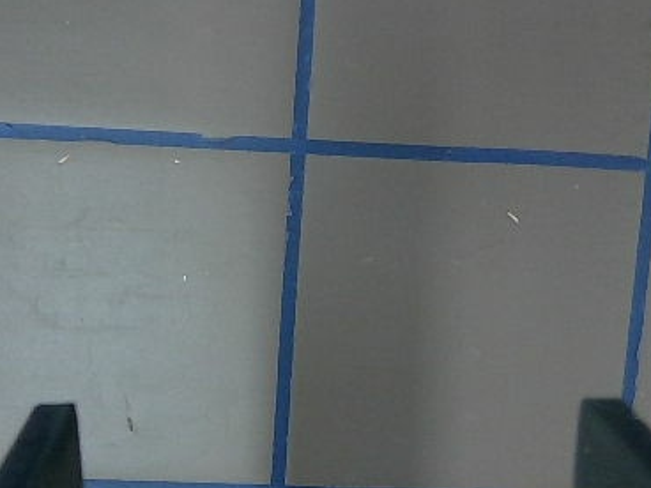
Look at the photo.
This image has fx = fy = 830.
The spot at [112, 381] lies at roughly 55.3 cm from the camera.
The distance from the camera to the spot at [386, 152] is 55.2 cm.
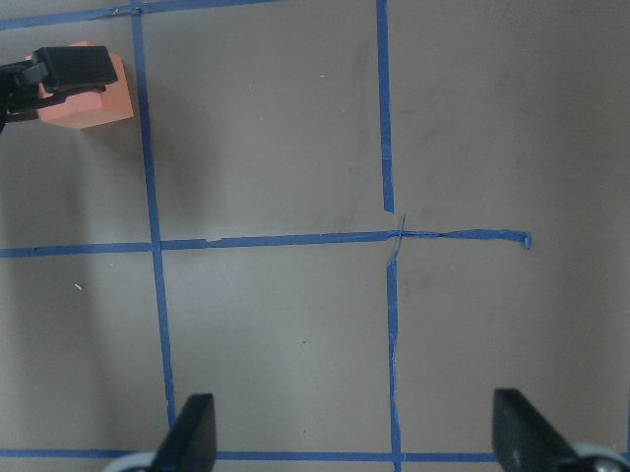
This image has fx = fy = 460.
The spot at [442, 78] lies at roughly 43.2 cm from the camera.
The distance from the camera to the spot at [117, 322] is 49.5 cm.
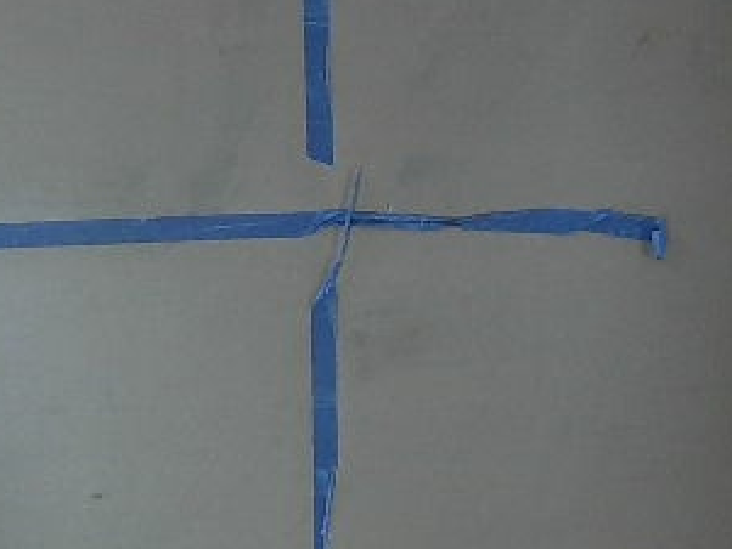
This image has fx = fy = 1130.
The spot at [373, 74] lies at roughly 43.0 cm from the camera.
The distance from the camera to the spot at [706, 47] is 44.4 cm.
